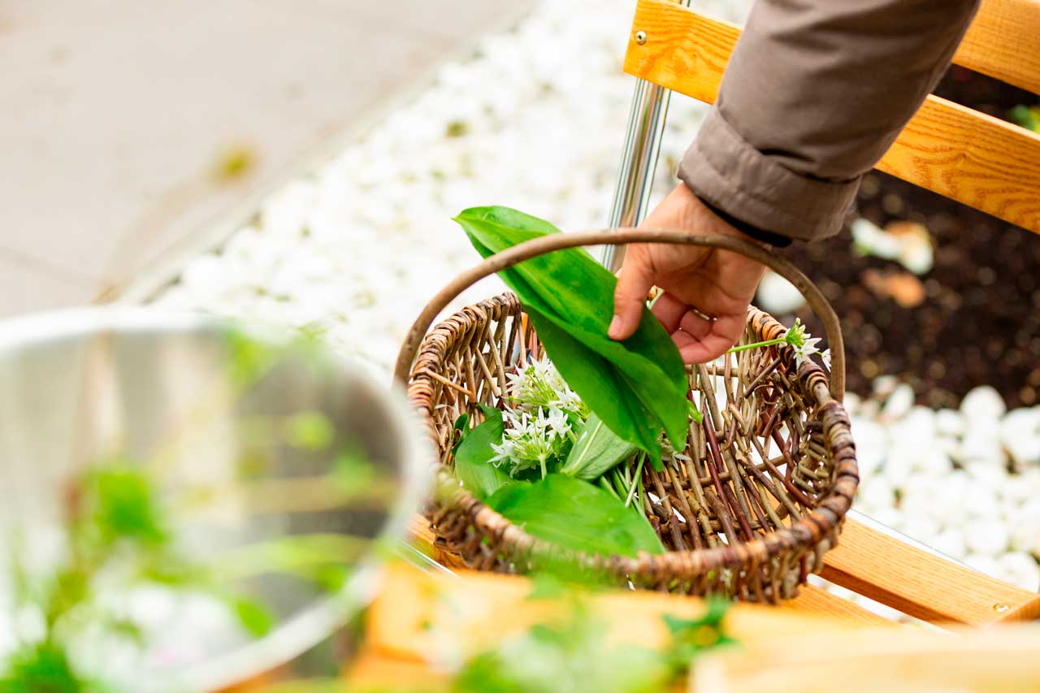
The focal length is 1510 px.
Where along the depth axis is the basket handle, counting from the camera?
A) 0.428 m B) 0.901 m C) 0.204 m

B

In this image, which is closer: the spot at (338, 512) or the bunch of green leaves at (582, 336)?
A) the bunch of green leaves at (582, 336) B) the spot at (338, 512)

B

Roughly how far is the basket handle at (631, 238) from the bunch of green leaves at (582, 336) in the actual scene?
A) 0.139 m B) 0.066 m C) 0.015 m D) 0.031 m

A

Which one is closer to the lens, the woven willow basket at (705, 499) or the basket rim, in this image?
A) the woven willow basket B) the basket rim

B

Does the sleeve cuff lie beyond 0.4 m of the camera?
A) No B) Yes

B

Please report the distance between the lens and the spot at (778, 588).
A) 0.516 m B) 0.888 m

B

